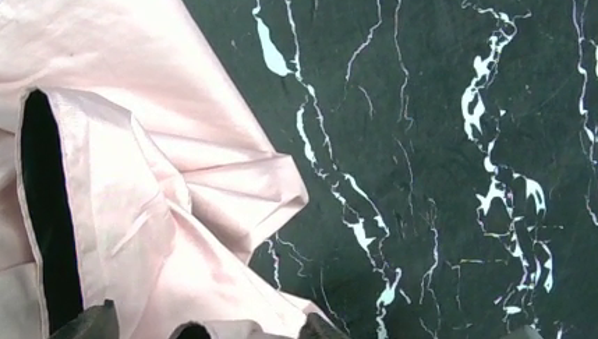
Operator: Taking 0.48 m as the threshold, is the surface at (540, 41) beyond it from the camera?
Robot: no
